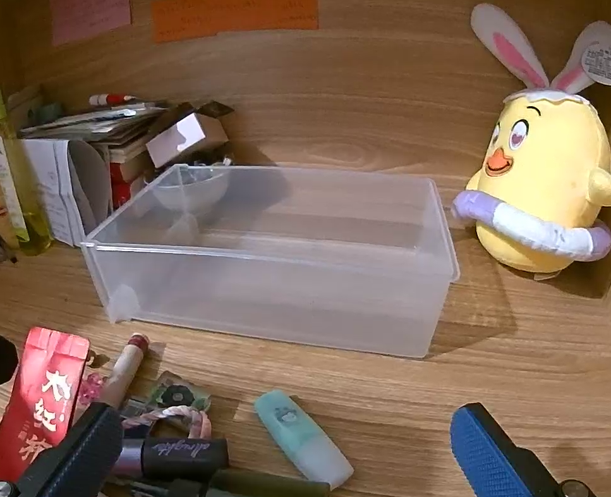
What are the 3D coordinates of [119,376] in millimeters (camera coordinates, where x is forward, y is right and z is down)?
(224, -121, 81)

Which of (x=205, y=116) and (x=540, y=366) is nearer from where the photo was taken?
(x=540, y=366)

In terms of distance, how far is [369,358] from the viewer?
0.26 m

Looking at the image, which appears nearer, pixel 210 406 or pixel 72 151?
pixel 210 406

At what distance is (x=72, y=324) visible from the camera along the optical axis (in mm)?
290

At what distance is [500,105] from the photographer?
0.38 meters

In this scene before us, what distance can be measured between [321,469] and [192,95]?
441 millimetres

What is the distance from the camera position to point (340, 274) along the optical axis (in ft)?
0.76

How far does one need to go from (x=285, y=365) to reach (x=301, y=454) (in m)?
0.08

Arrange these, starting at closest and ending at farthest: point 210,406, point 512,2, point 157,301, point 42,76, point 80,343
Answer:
point 80,343 < point 210,406 < point 157,301 < point 512,2 < point 42,76

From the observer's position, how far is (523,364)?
0.25 m

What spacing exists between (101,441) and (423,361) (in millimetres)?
220

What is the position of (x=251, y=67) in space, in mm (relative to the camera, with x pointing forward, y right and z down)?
(427, -61, -216)

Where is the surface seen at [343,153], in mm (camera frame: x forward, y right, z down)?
(458, 46, -114)

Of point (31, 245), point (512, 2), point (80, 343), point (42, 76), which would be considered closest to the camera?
point (80, 343)

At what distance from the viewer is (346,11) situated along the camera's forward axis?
14.68 inches

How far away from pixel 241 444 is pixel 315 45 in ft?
1.31

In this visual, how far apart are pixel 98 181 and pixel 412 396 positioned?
381mm

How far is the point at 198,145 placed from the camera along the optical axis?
0.42 m

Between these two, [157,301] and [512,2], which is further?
[512,2]

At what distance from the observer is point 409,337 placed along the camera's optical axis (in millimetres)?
249

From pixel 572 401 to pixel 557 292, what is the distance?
0.14 metres

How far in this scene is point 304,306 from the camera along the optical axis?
0.25 meters
